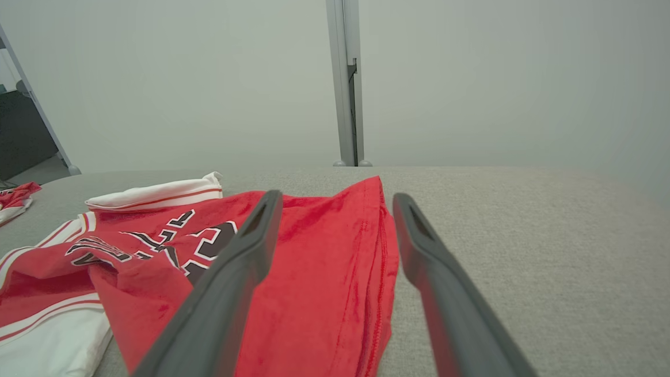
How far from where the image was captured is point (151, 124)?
2.794 feet

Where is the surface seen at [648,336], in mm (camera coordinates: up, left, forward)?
(-104, -220, 180)

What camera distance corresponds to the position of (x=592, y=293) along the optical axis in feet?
0.70

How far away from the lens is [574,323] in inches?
7.72

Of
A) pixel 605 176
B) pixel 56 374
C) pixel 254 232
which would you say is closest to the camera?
pixel 254 232

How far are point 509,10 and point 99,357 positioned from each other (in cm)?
79.8

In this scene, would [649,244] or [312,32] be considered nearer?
[649,244]

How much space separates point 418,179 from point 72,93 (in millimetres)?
1074

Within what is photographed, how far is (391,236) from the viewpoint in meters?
0.29

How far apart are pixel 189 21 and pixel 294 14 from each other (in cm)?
27.2

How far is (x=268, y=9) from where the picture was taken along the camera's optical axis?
0.63 m

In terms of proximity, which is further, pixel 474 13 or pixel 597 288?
pixel 474 13

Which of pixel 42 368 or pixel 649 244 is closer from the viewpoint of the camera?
pixel 42 368

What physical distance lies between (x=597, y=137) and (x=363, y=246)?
71.1cm

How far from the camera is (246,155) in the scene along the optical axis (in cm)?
83.7

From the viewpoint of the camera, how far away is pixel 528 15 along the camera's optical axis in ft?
1.78

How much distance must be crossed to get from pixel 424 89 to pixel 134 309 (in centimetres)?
66.1

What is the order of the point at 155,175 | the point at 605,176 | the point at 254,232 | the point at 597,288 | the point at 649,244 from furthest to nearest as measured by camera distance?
the point at 155,175, the point at 605,176, the point at 649,244, the point at 597,288, the point at 254,232

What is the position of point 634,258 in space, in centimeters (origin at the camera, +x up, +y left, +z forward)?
(-6.4, -27.3, 23.9)

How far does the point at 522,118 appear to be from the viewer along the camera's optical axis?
64.1 cm

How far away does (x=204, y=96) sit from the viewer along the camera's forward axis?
772 millimetres

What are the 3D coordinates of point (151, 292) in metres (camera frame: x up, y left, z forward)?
(-0.081, 0.143, 0.218)

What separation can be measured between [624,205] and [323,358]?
383 millimetres
